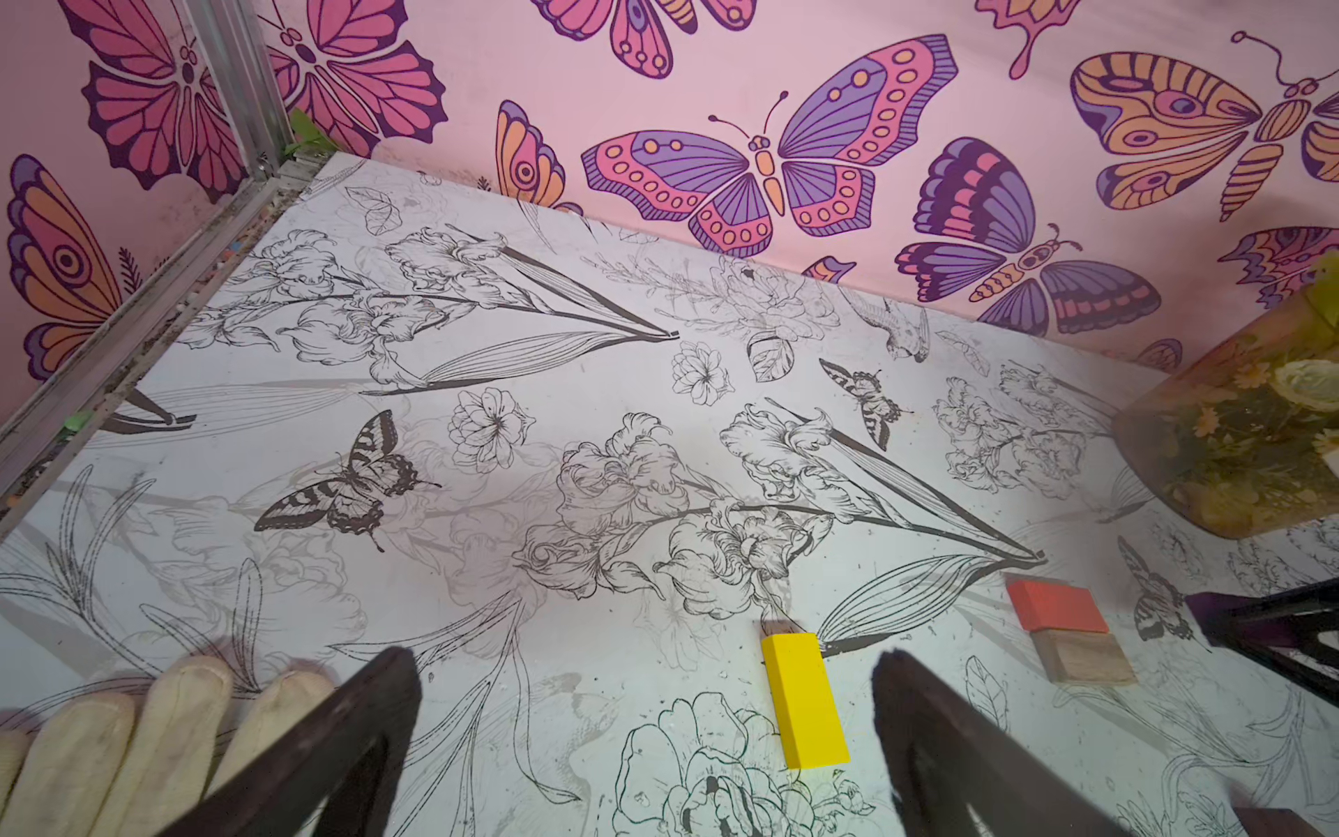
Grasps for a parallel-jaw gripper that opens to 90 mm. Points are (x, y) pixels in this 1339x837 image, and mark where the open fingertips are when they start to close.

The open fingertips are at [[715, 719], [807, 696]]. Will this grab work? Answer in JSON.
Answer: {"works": false, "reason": "finger_hits_object"}

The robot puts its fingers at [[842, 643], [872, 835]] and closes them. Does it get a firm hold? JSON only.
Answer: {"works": false, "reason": "misses"}

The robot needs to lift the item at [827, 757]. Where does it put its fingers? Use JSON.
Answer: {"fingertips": [[758, 704], [838, 693]]}

